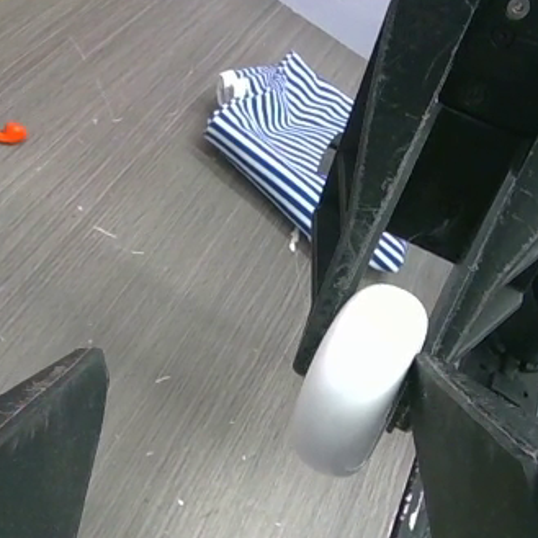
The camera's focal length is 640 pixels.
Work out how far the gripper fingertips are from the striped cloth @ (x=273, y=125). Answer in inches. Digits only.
16.6
